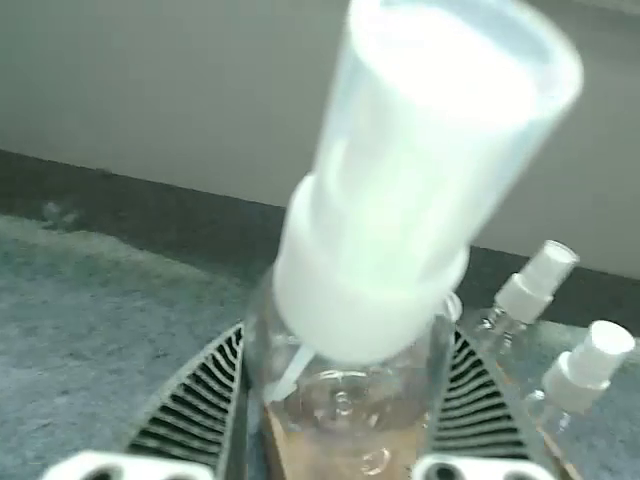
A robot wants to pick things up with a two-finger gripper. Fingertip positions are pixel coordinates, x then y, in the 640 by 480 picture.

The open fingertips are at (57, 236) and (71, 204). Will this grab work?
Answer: Yes

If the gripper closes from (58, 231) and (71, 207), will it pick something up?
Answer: Yes

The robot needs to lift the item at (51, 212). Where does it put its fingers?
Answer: [[34, 218], [95, 221]]

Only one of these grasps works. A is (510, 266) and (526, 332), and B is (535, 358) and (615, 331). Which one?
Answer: A

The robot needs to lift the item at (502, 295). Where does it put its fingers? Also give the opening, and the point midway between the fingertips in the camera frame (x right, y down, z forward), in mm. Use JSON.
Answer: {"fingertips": [[484, 276], [565, 319]], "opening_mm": 44, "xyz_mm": [102, 30, 241]}

